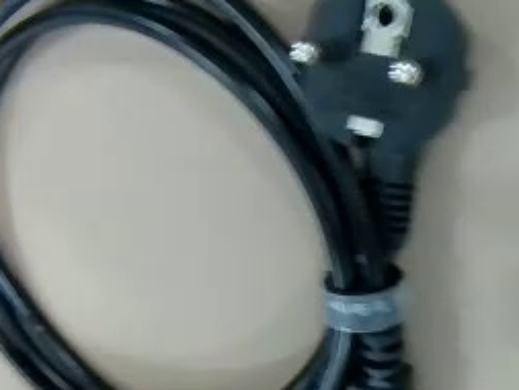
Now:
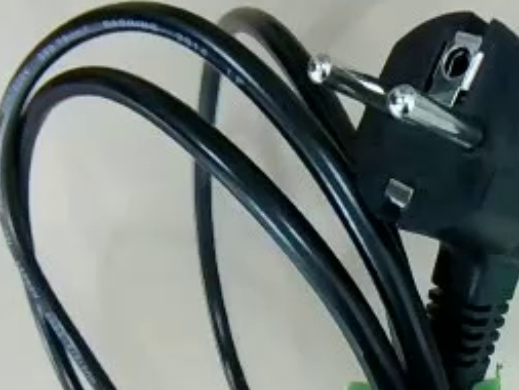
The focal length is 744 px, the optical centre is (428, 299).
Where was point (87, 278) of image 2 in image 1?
out of view
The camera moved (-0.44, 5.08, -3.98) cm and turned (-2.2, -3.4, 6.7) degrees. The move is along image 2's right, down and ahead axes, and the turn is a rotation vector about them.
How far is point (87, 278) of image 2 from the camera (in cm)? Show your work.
In image 1: out of view, so can't triangulate
Depth ≈ 30.8 cm
